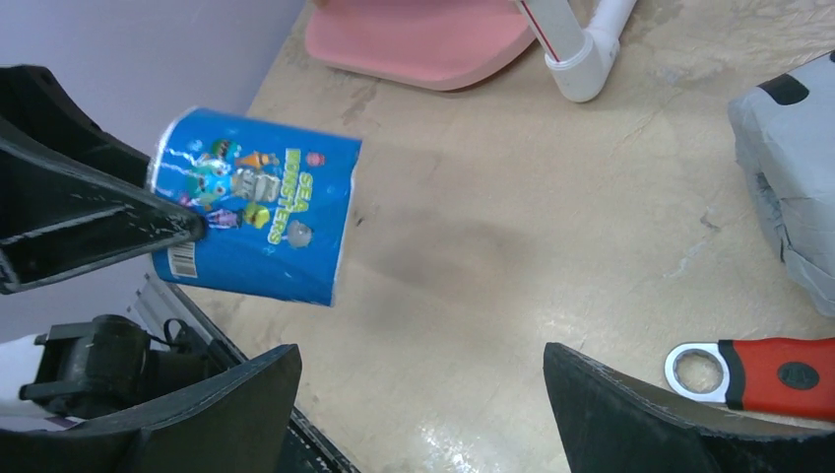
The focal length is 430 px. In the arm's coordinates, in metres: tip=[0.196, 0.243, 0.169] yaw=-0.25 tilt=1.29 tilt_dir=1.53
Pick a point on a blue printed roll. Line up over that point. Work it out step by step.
Blue printed roll: at (259, 174)
Spot straight below the gripper: (573, 397)
Error right in the image ≈ -0.088 m
Error up in the image ≈ 0.099 m
Image right, in the arm's axes = (cos(yaw), sin(yaw)) = (cos(-0.25), sin(-0.25)) = (0.969, -0.247)
Image up, in the arm's axes = (-sin(yaw), cos(yaw)) = (0.247, 0.969)
Move = error right · image right + error up · image up = -0.088 · (0.969, -0.247) + 0.099 · (0.247, 0.969) = (-0.061, 0.118) m
Target = tip + move = (0.196, 0.243) + (-0.061, 0.118) = (0.135, 0.361) m
Distance to move = √((-0.061)² + 0.118²) = 0.133 m
Lined up before the move (within 0.02 m)? 0.133 ≥ 0.02, so no
